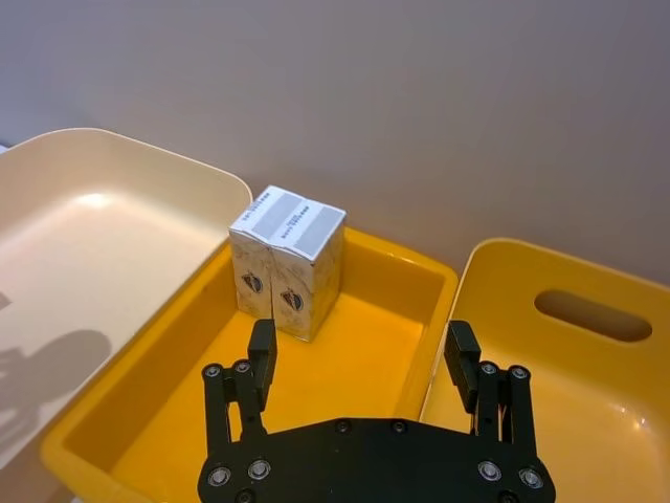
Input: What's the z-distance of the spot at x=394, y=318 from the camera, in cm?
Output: Looks like 37.7 centimetres.
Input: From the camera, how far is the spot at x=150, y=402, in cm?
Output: Looks like 28.5 centimetres.
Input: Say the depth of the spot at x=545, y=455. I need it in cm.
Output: Somewhere near 30.0 centimetres.
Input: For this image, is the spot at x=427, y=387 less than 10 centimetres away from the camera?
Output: no
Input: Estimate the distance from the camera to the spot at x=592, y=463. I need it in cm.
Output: Around 29.8 centimetres.
